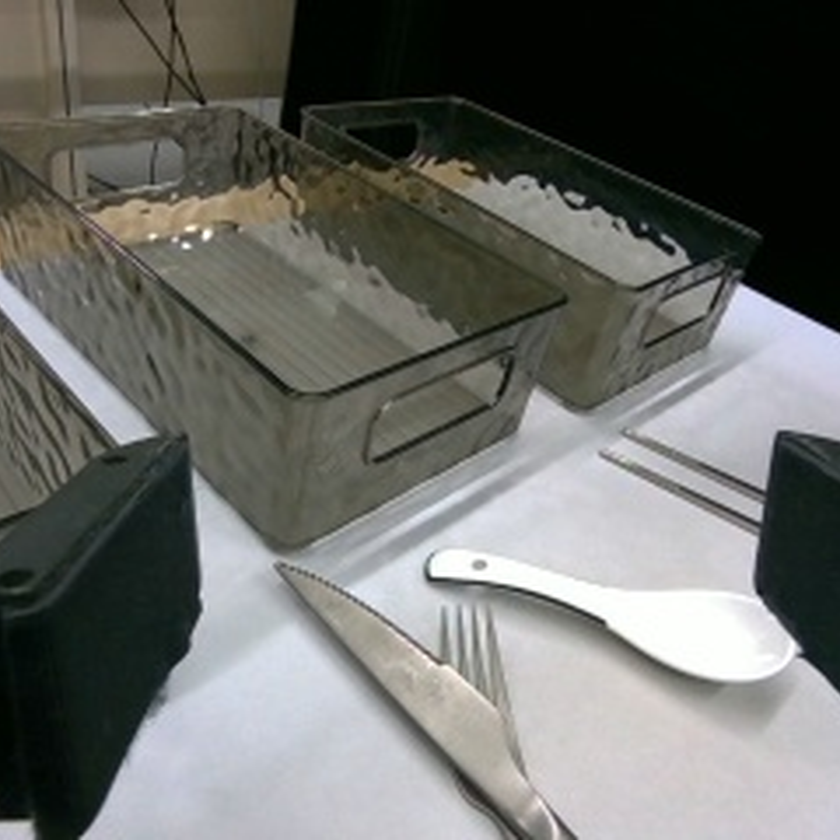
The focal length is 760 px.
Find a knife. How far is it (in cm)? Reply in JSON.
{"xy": [432, 691], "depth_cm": 24.8}
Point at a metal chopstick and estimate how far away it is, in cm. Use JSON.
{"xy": [628, 463], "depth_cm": 37.6}
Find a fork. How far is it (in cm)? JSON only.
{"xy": [474, 659], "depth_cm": 26.9}
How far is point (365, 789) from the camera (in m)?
0.225
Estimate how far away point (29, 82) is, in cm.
123.6
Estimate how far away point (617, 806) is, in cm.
23.5
